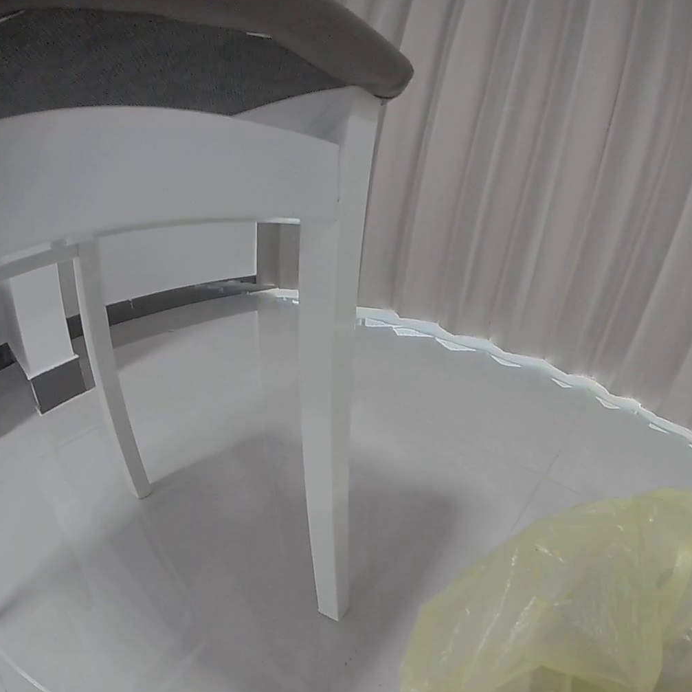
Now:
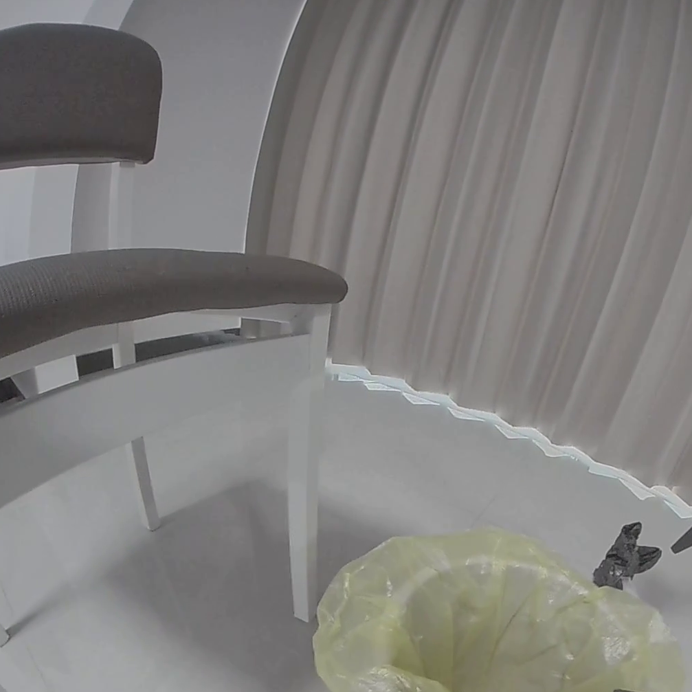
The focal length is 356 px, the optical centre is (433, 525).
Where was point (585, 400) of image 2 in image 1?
[649, 348]
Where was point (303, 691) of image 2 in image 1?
out of view
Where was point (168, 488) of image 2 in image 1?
[160, 448]
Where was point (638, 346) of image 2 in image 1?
out of view
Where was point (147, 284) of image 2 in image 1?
moved
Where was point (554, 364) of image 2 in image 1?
[612, 306]
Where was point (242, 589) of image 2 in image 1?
[249, 572]
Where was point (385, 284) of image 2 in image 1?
[416, 216]
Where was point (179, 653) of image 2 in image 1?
[167, 665]
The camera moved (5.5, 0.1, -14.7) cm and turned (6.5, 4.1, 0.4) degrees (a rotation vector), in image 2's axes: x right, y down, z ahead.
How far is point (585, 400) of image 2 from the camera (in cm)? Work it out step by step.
Same point in image 1: (649, 348)
Lens distortion: too large to triangulate
Depth by eye ≈ 123.9 cm
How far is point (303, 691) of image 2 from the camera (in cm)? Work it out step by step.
Same point in image 1: out of view, so can't triangulate
Depth by eye ≈ 41.7 cm
